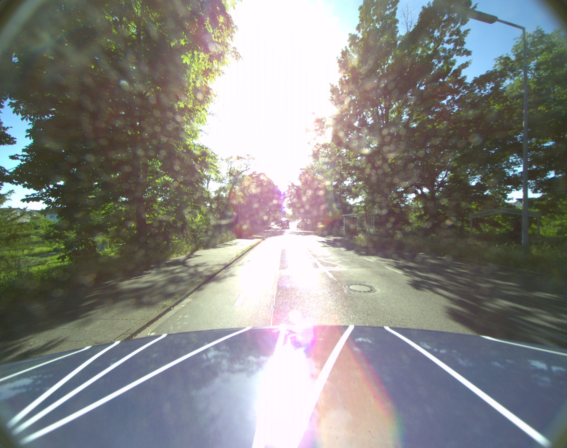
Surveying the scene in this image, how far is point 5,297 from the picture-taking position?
384cm

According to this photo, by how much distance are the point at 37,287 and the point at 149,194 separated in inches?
336

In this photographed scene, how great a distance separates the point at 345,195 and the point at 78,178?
2456cm

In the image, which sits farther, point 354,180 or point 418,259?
point 354,180

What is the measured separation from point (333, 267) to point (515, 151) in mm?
13632

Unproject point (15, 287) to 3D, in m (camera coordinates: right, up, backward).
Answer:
(-5.73, -1.31, -4.24)

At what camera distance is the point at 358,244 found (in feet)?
44.7

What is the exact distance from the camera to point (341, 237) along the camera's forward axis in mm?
21842

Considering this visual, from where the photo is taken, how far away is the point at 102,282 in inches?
218

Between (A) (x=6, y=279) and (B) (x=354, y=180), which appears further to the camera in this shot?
(B) (x=354, y=180)

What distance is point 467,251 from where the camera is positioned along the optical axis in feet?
27.9

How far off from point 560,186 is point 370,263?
469 inches

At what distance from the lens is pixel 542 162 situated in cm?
905

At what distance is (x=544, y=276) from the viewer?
5.41 metres

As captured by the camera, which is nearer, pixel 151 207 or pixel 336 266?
pixel 336 266

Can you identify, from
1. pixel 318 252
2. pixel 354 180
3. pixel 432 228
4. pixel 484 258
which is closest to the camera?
pixel 484 258

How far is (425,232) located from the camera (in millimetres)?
19986

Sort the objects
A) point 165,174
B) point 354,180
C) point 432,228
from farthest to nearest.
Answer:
point 354,180 > point 432,228 > point 165,174

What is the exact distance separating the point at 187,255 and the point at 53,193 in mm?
5195

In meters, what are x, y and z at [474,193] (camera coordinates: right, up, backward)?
(12.83, 2.20, -13.44)

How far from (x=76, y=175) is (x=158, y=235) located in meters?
3.88

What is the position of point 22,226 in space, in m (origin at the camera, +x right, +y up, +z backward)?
(-11.33, -0.01, -8.61)

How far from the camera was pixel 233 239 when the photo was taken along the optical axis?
63.4ft
